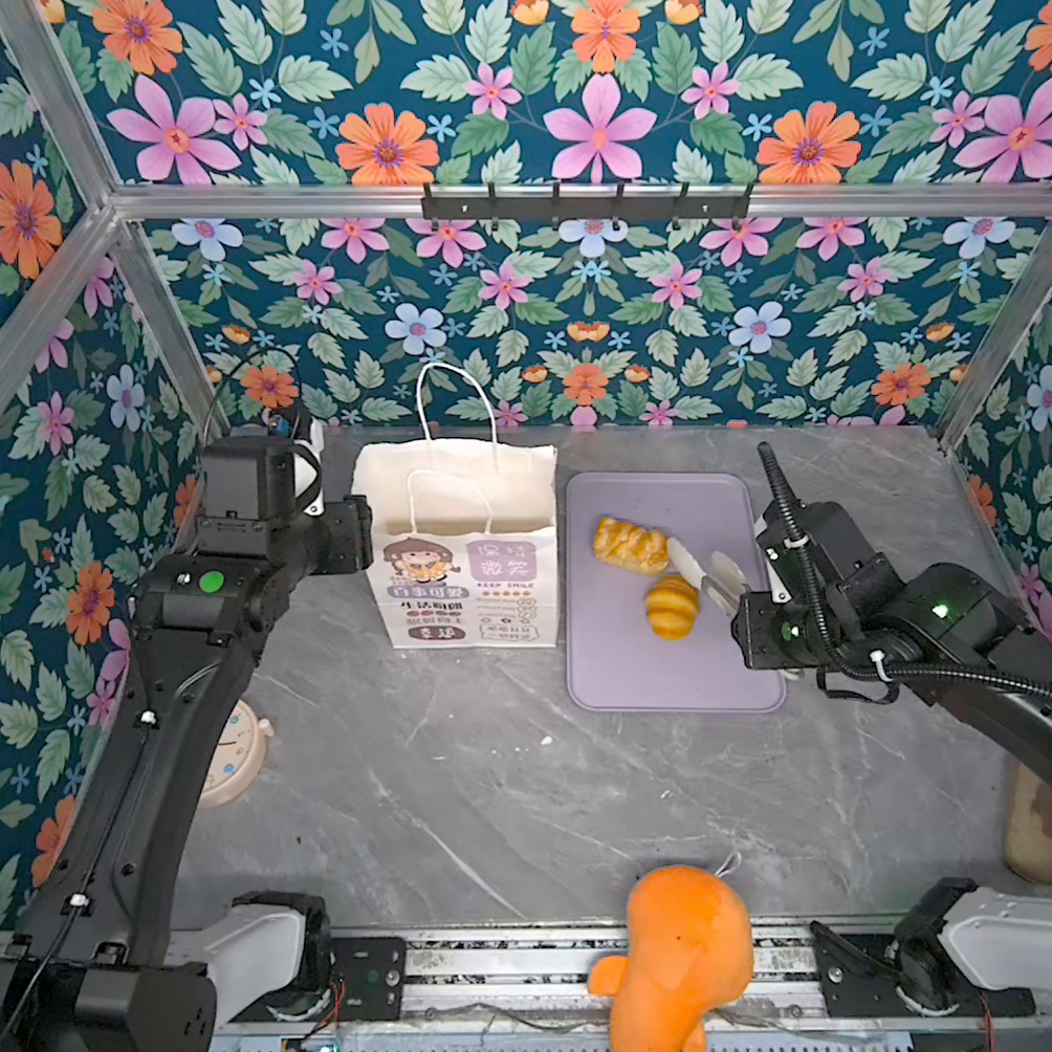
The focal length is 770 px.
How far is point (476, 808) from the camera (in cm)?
86.9
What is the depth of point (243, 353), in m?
1.159
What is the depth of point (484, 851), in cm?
84.6
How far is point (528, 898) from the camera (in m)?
0.816
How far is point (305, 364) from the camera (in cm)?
117.3
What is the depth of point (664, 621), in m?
0.981
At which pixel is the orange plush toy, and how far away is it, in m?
(691, 934), 0.699 m
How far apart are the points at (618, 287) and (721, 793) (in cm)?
66.9
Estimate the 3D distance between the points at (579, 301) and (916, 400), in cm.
57.3
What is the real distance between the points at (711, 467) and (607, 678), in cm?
40.0
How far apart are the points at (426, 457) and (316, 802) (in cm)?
41.4
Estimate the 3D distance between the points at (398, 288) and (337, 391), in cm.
22.4
